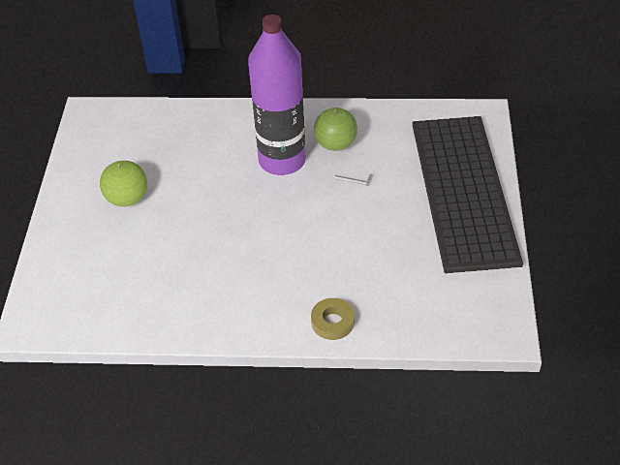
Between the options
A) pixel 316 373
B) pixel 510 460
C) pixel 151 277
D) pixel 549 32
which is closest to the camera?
pixel 151 277

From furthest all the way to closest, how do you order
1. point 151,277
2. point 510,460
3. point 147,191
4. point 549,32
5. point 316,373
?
point 549,32
point 316,373
point 510,460
point 147,191
point 151,277

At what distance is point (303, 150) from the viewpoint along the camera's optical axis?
1778 millimetres

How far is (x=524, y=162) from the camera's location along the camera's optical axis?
9.336ft

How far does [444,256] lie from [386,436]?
78.2 cm

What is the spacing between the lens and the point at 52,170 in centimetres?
181.2

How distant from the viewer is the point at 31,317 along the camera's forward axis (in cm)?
159.6

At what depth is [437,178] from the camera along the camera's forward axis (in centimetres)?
174.5

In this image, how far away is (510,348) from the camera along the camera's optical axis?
5.010 feet

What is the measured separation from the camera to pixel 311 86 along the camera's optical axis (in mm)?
3091

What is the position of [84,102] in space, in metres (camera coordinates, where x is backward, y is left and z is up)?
(-1.934, 0.442, 0.255)

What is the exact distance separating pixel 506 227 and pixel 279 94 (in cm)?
44.2

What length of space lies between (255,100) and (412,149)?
1.062 ft

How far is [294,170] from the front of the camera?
1.787 meters

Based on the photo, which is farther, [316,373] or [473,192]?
[316,373]

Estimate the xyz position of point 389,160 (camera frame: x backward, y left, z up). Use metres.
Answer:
(-1.802, -0.146, 0.132)

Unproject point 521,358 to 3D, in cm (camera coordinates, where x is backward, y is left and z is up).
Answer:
(-151.4, -32.5, -19.4)

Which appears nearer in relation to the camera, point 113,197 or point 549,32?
point 113,197

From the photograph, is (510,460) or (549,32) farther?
(549,32)

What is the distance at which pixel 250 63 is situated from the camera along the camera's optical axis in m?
1.628

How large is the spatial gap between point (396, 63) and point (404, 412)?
127.1 cm

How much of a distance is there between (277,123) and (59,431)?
1.053 m

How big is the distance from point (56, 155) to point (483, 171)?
2.581 ft
